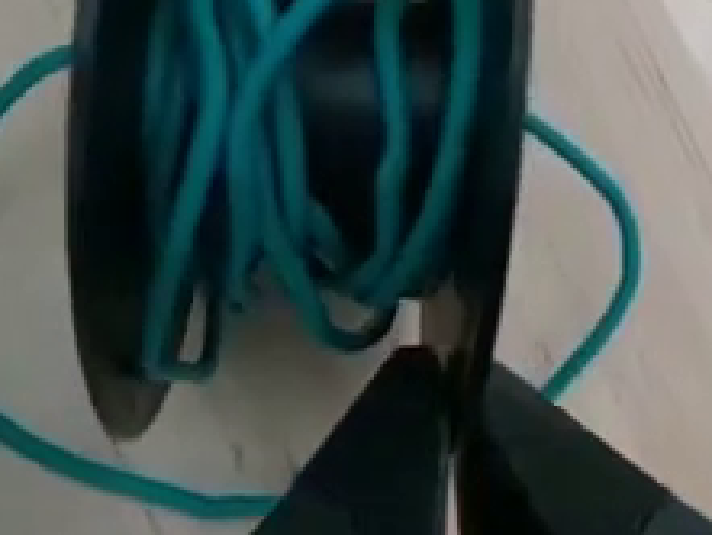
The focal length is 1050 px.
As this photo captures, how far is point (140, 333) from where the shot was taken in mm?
110

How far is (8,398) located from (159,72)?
50 millimetres

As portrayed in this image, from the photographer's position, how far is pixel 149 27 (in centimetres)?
10.3

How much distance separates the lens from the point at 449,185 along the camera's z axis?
0.324 feet

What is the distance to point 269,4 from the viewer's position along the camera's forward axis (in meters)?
0.103

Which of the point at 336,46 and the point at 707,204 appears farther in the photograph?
the point at 707,204

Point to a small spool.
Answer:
(397, 114)

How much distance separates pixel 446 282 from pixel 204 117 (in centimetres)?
2.9

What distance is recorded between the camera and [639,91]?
16.6 cm

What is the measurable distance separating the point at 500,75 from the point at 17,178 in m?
0.075

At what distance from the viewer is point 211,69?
3.97 inches

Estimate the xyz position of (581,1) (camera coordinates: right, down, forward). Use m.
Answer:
(0.037, -0.044, 0.170)

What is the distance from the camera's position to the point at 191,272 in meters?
0.109

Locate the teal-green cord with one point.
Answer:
[252,114]

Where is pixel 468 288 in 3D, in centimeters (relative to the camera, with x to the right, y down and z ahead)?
(1.0, 0.2, 9.7)

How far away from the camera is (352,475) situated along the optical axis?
7.6 centimetres

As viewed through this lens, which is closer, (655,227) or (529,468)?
(529,468)

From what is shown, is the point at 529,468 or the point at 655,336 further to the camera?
the point at 655,336

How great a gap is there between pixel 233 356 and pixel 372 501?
6.8 centimetres
